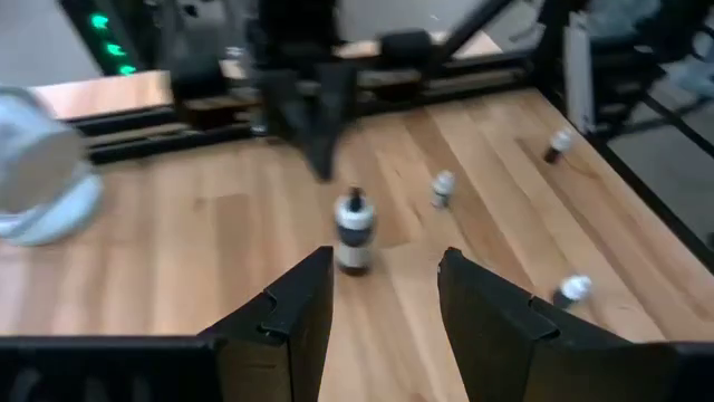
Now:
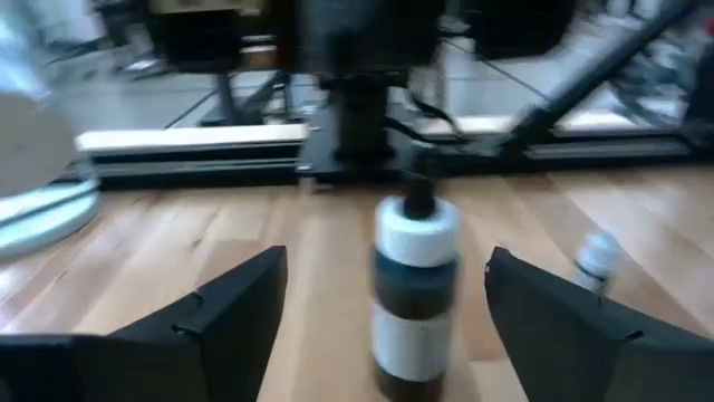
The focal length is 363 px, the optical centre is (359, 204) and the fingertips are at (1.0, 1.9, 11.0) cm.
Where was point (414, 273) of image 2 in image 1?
[359, 233]
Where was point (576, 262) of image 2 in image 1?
[434, 189]
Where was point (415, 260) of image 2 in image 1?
[359, 230]
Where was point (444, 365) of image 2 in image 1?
[370, 255]
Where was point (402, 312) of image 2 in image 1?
[353, 245]
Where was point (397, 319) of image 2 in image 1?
[351, 247]
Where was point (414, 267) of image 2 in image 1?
[359, 232]
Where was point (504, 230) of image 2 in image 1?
[399, 161]
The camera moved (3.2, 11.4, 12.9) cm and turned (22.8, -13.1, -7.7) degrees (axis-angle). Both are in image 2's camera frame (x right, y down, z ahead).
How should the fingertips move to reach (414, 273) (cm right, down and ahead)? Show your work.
Match in image 1: (359, 233)
Lens distortion: small
Without the rotation = (359, 233) rotated by (-22.8, 13.1, 7.7) degrees = (434, 401)
Shift in y = 401 − 273 = 128 px
Pixels from centre = 401 − 204 = 197 px
Depth = (focal length × move down − pixels from centre × move ahead) / shift = (363 × 11.4 − 197 × 12.9) / 128 = (4138.2 − 2541.3) / 128 = 1596.9 / 128 = 12.5 cm
Right of the camera = (x − centre x) × depth / focal length = (414 − 359) × 12.5 / 363 = 1.9 cm
Down from the camera = (y − centre y) × depth / focal length = (273 − 204) × 12.5 / 363 = 2.4 cm
From the fingertips = (right, down, depth) − fingertips = (1.9, 2.4, 12.5) − (1.0, 1.9, 11.0) = (0.9, 0.5, 1.5) cm
Would the fingertips close on that exact spot? maybe
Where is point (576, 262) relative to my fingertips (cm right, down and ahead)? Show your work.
Match in image 1: (434, 189)
Lens distortion: small
Without the rotation = (434, 189) rotated by (-22.8, 13.1, 7.7) degrees = (528, 363)
Shift in y = 363 − 262 = 101 px
Pixels from centre = 363 − 204 = 159 px
Depth = (focal length × move down − pixels from centre × move ahead) / shift = (363 × 11.4 − 159 × 12.9) / 101 = (4138.2 − 2051.1) / 101 = 2087.1 / 101 = 20.7 cm
Right of the camera ≈ 12.5 cm
Down from the camera ≈ 3.4 cm
From the fingertips = (right, down, depth) − fingertips = (12.5, 3.4, 20.7) − (1.0, 1.9, 11.0) = (11.5, 1.5, 9.7) cm
Would the fingertips close on that exact spot? no
